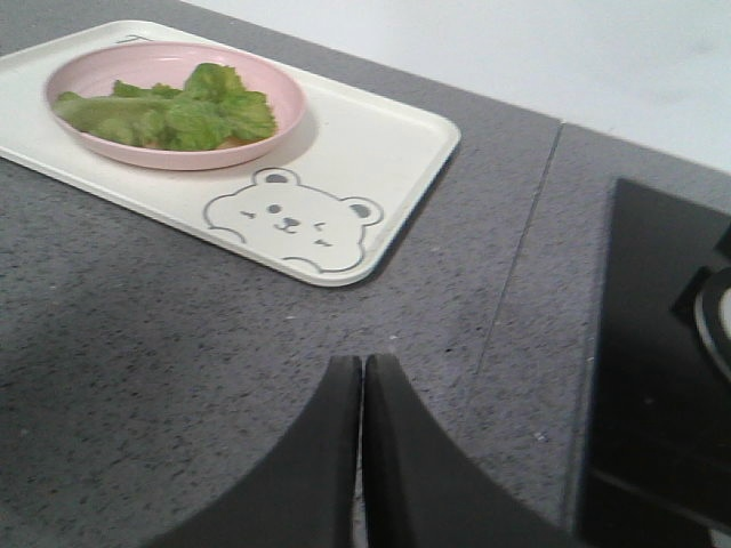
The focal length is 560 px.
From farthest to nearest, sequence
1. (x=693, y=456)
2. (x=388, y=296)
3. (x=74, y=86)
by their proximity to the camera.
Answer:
(x=74, y=86) > (x=388, y=296) > (x=693, y=456)

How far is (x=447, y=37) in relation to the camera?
24.69 inches

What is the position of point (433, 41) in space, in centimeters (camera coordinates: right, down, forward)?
(7.6, -23.6, 63.5)

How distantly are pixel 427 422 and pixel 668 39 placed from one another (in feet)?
1.947

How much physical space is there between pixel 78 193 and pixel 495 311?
282 mm

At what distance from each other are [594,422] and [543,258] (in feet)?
0.492

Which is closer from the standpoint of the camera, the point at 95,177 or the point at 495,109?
the point at 95,177

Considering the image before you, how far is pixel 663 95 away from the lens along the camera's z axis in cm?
58.3

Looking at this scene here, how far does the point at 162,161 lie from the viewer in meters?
0.395

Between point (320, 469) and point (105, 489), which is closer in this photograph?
point (320, 469)

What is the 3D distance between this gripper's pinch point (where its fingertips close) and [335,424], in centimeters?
3.3

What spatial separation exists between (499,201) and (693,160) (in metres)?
0.278

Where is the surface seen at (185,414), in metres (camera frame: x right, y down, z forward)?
(-0.081, 0.073, 0.258)

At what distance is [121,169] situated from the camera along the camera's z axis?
406 mm

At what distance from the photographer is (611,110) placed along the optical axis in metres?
0.608

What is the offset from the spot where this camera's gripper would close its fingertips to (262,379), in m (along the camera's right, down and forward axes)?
(-0.051, 0.033, 0.162)

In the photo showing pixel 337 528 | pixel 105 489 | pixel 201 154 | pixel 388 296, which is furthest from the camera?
pixel 201 154

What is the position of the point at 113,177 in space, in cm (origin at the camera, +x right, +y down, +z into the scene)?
(-17.5, -5.3, 39.8)

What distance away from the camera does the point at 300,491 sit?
7.0 cm

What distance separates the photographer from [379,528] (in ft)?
0.273

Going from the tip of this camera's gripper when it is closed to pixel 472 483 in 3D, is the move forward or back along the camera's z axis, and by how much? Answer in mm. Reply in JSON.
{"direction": "back", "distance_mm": 48}

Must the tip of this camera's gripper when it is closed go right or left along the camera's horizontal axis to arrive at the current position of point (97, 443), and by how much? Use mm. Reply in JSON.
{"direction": "left", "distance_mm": 112}

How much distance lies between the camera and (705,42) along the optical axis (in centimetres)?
54.6

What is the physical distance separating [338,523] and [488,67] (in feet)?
2.063

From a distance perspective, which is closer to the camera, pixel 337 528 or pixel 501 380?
pixel 337 528

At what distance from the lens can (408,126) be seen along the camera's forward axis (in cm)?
54.8

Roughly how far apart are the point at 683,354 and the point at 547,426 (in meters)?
0.117
